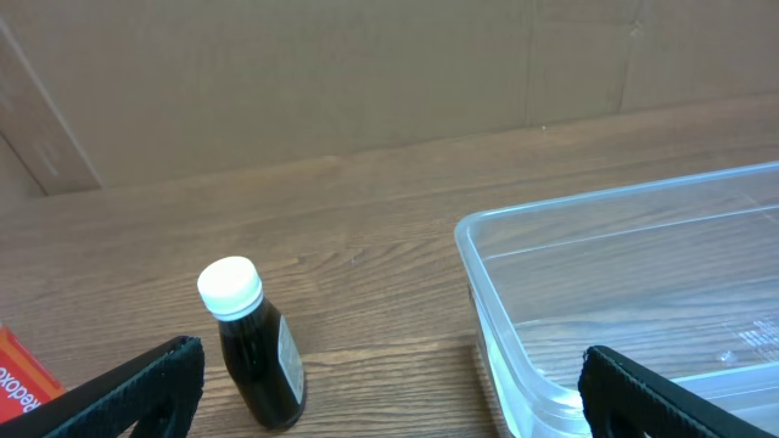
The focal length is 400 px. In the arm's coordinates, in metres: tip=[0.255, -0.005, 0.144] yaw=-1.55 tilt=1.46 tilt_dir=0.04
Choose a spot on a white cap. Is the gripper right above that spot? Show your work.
White cap: pixel (230, 287)
Going straight down, the gripper lands: below the image
Gap right in the image ≈ -0.087 m
Gap up in the image ≈ 0.087 m
Image right, in the arm's axes = (cos(yaw), sin(yaw)) = (cos(-1.55), sin(-1.55)) = (0.021, -1.000)
Image up, in the arm's axes = (-sin(yaw), cos(yaw)) = (1.000, 0.021)
Move = gap right · image right + gap up · image up = -0.087 · (0.021, -1.000) + 0.087 · (1.000, 0.021) = (0.085, 0.089) m
Target = tip + move = (0.255, -0.005) + (0.085, 0.089) = (0.340, 0.084) m
Distance to move = √(0.085² + 0.089²) = 0.123 m
Lined up (within 0.02 m)? 0.123 ≥ 0.02, so no
